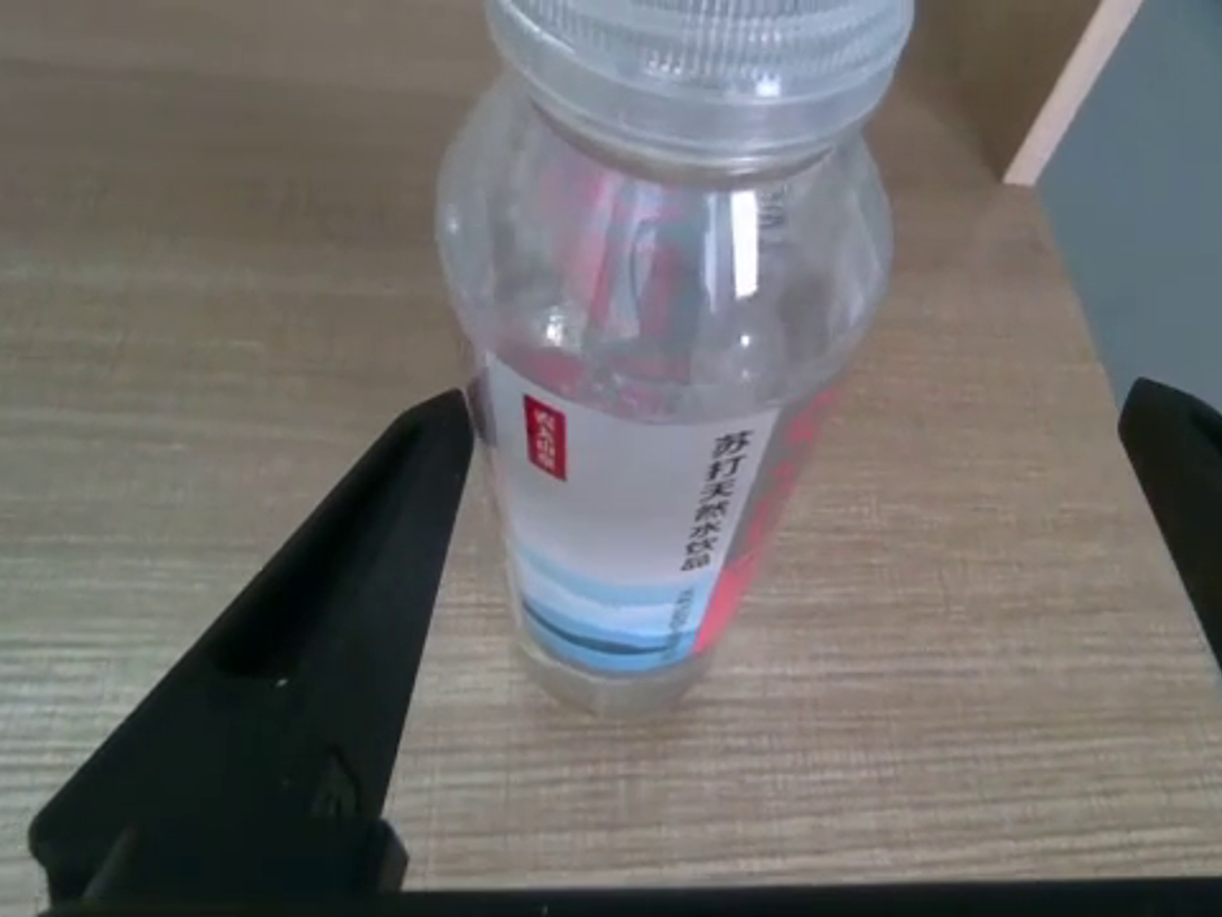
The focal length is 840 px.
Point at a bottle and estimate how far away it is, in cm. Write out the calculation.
Pixel: (668, 383)
Edge pixels: (465, 331), (840, 364)
Apparent size = √((840 − 465)² + (364 − 331)²) = 376 px
Physical size ≈ 4.7 cm
Depth = focal length × physical size ÷ apparent size = 840 × 4.7 ÷ 376 = 10.5 cm
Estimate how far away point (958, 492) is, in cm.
28.8
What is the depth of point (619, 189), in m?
0.09
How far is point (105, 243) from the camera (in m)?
0.28
